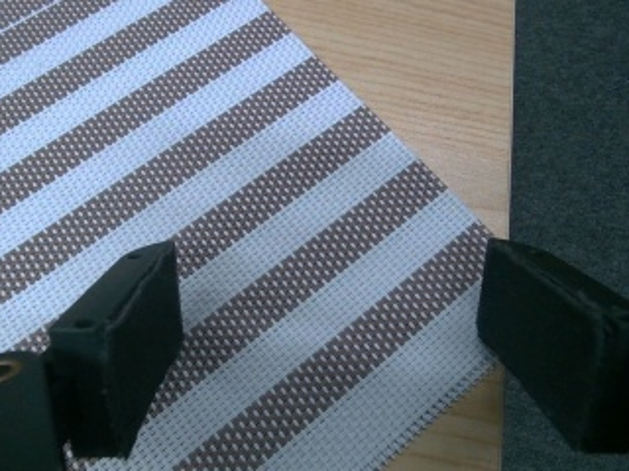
### How far is the spot at [34, 246] from me, looking through this camera (cm)?
11.5 cm

### Would you say the spot at [61, 185] lies more than 6 cm from where the camera is? Return a boolean.
true

### How far into the scene is the spot at [256, 446], counting from the camera (cm)?
10.5 cm

